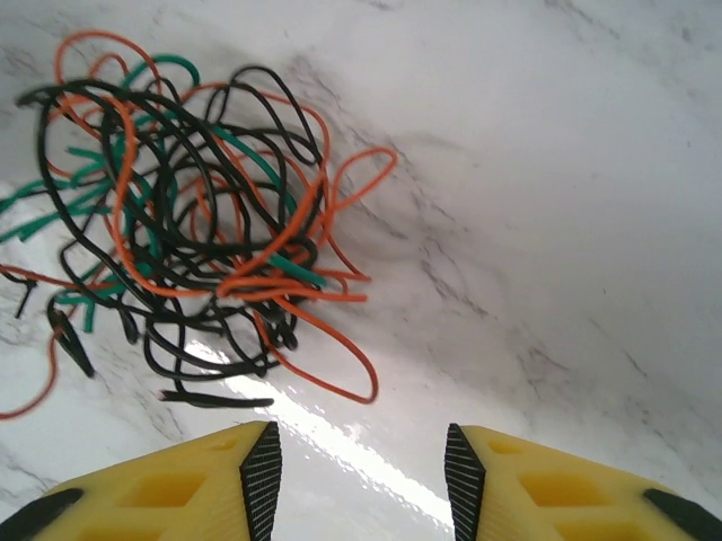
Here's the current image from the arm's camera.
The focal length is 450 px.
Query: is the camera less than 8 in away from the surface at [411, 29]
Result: Yes
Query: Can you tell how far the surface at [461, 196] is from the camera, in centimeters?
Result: I'd estimate 16.0 cm.
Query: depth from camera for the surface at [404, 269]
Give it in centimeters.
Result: Maybe 16.4 cm.
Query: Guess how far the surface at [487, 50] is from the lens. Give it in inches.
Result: The surface at [487, 50] sits about 6.2 in away.
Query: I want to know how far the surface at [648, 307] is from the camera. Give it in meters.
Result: Somewhere near 0.144 m.
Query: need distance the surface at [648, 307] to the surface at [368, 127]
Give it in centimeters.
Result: They're about 11.5 cm apart.
